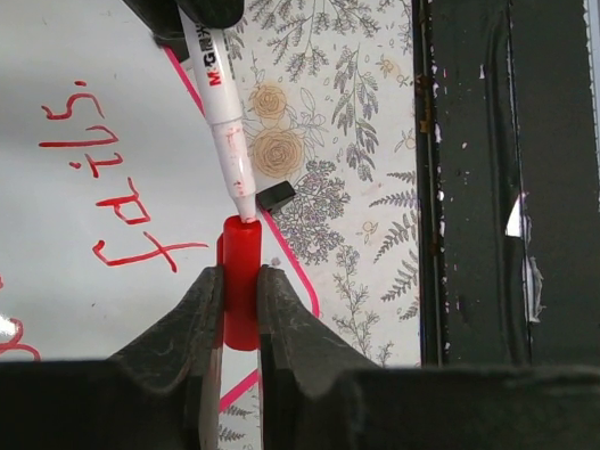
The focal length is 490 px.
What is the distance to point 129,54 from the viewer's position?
13.07 inches

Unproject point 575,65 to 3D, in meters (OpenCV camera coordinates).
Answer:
(0.213, -0.124, 0.397)

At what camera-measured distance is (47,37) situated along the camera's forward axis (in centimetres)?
29.2

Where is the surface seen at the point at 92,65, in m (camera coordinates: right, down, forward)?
(-0.136, -0.104, 0.307)

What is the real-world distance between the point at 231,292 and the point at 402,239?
267mm

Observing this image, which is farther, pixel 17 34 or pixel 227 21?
pixel 17 34

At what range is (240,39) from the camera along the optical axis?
39.2 cm

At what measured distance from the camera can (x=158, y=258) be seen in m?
0.282

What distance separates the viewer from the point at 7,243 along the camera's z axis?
0.228 m

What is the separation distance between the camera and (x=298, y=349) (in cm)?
8.4

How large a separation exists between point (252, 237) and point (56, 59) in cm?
23.3

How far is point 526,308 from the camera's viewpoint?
383mm

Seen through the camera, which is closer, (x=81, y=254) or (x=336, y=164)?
(x=81, y=254)

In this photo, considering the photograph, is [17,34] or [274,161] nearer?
[17,34]

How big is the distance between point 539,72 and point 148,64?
0.981 feet

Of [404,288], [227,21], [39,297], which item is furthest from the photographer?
[404,288]

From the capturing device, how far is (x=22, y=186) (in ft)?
0.801

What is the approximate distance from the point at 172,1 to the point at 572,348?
0.381m

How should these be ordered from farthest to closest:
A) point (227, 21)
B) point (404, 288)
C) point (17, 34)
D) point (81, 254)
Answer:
point (404, 288)
point (17, 34)
point (81, 254)
point (227, 21)

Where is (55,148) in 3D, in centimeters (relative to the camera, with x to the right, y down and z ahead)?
(-14.0, -4.3, 26.6)

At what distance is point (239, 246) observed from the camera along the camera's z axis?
135 mm

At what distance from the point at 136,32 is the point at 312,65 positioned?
0.138 metres

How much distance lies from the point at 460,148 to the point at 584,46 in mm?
126
